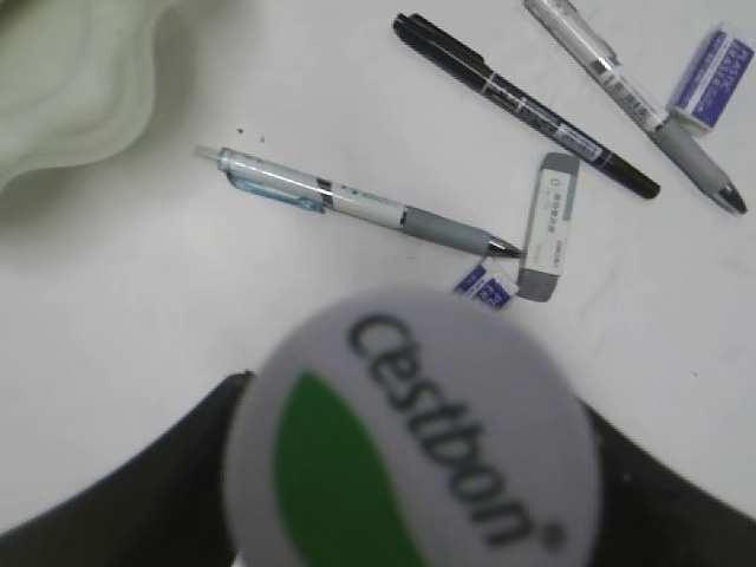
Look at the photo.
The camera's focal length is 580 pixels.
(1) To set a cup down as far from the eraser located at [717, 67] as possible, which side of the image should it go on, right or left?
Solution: left
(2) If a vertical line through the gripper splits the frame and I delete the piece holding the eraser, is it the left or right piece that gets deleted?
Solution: right
